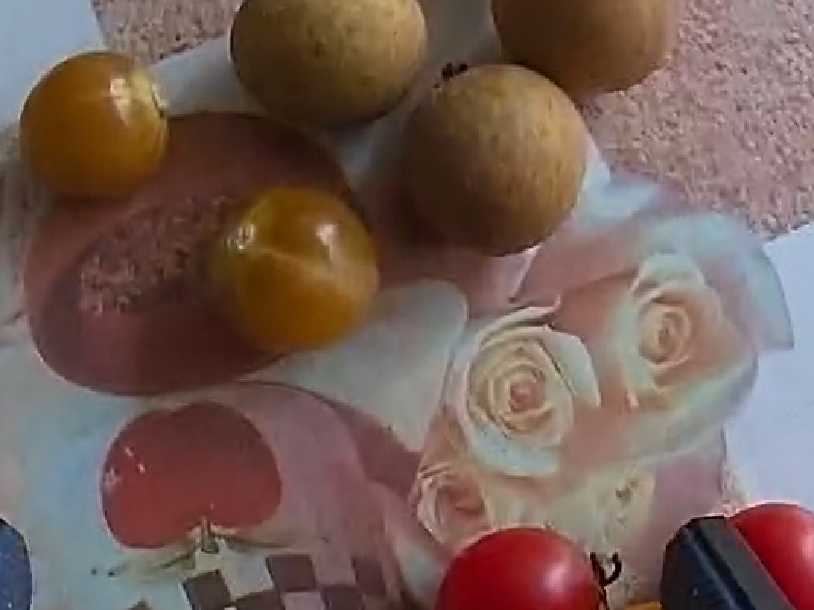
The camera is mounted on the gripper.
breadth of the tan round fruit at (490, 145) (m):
0.024
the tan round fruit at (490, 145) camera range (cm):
12.0
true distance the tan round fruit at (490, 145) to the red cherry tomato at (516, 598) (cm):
5.9
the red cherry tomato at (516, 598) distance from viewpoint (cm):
11.7
